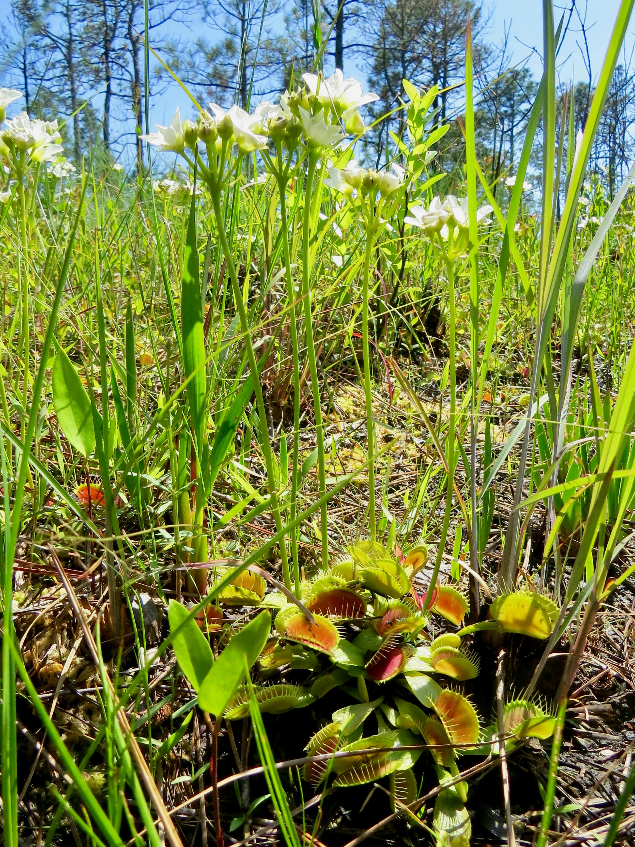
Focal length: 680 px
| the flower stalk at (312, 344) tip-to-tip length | 20 cm |
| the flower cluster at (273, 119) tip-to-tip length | 10 cm |
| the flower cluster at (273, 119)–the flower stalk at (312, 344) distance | 10 cm |
